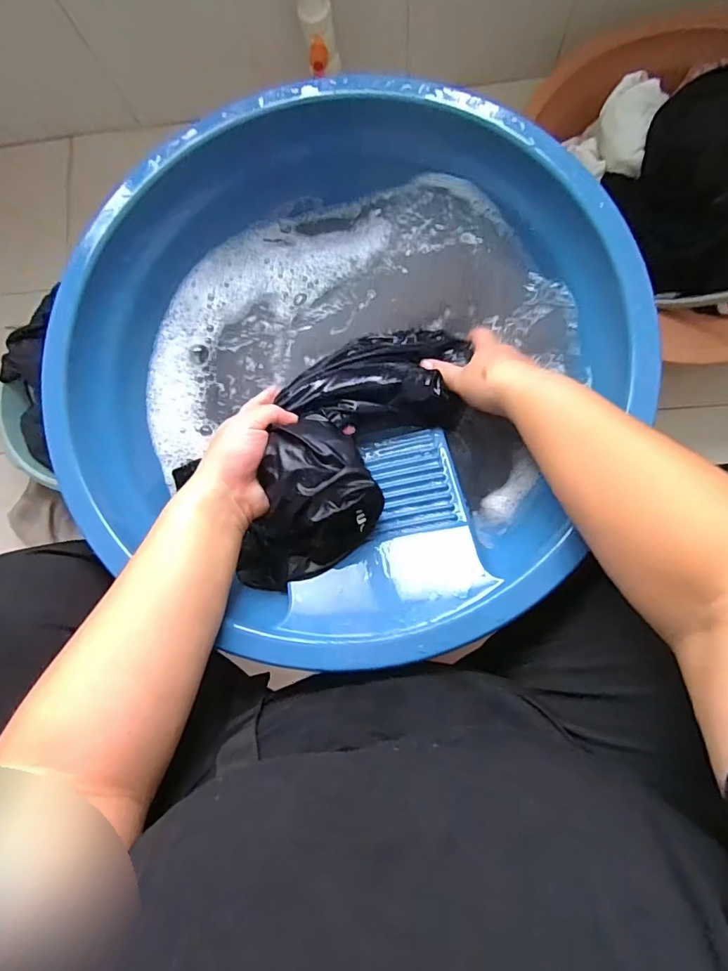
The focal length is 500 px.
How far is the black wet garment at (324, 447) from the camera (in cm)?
42.5
